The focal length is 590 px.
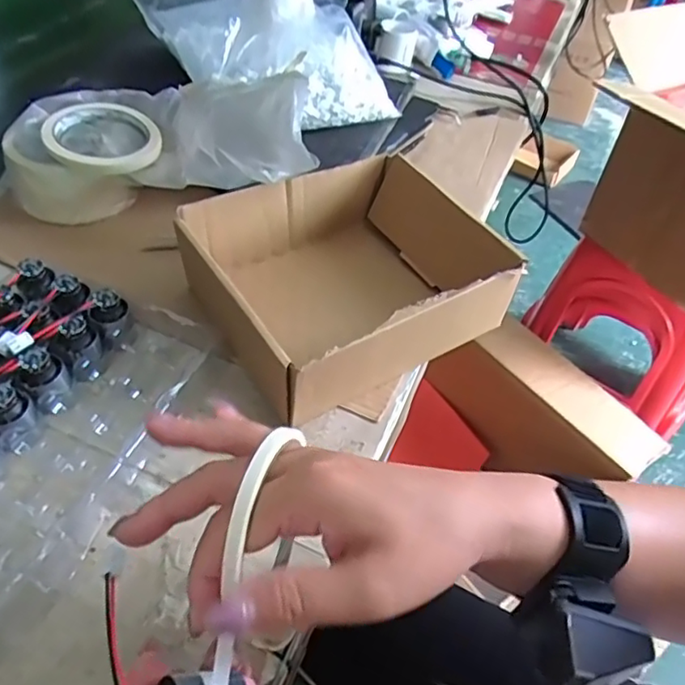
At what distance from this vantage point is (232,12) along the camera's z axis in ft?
1.90

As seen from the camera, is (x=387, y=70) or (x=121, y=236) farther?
(x=387, y=70)

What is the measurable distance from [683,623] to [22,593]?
35.0 cm

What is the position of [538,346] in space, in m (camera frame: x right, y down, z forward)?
(0.372, 0.007, 1.115)

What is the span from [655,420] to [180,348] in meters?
0.96

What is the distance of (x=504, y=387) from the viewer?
0.99m

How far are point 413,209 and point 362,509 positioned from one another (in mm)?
346

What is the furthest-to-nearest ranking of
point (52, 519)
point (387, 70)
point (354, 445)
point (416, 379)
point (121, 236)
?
point (387, 70), point (121, 236), point (416, 379), point (354, 445), point (52, 519)

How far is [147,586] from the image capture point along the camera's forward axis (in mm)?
335

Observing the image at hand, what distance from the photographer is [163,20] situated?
1.779 feet

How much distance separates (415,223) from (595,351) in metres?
1.13

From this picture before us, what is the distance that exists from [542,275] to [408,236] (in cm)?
128.3

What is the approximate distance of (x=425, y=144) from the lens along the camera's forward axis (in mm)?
672

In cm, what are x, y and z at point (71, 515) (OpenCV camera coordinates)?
(-16.3, 10.4, 35.2)

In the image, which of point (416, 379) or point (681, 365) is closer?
point (416, 379)

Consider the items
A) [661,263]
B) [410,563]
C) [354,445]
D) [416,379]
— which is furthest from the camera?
[661,263]

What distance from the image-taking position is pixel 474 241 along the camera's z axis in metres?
0.47

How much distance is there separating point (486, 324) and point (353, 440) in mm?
148

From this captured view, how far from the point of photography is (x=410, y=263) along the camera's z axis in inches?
20.57

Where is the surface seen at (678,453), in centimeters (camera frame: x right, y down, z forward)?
(73.6, 24.4, 128.7)

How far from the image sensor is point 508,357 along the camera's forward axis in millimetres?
1062

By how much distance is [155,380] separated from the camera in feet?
1.36

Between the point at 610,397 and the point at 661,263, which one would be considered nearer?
the point at 661,263
